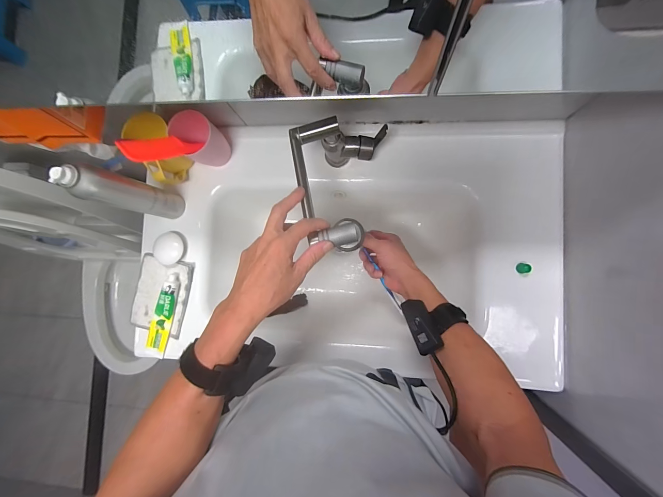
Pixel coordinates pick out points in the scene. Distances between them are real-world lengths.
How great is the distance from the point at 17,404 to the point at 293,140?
1.895m

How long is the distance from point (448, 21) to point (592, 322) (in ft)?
1.639

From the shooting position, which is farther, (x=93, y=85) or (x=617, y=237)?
(x=93, y=85)

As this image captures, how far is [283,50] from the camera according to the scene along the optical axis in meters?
0.378

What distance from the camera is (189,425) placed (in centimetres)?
32.5

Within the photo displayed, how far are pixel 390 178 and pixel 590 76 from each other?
0.344m

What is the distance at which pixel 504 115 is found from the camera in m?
0.522

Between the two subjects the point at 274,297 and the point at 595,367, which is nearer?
the point at 274,297

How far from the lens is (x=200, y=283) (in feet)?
2.031

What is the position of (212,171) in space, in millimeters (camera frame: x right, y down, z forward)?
(-240, -157, 610)

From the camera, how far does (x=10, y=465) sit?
1336 mm

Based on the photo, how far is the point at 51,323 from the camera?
1423mm

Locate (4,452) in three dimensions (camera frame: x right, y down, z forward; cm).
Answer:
(-143.1, 89.4, 134.5)

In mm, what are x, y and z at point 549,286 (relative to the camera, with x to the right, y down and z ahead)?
(366, 63, 504)

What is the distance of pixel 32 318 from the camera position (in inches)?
55.90

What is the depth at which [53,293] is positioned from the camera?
1.455 metres

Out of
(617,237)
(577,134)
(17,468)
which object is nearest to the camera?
(617,237)

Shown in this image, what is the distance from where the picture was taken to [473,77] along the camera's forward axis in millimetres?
564

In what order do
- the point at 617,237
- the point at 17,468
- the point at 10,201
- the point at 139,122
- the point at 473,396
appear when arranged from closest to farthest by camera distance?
the point at 473,396 → the point at 617,237 → the point at 139,122 → the point at 10,201 → the point at 17,468

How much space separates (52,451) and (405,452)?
1876 mm

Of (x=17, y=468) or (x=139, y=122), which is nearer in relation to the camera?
(x=139, y=122)

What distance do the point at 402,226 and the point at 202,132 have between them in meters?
0.421

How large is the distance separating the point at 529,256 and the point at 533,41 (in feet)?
1.223
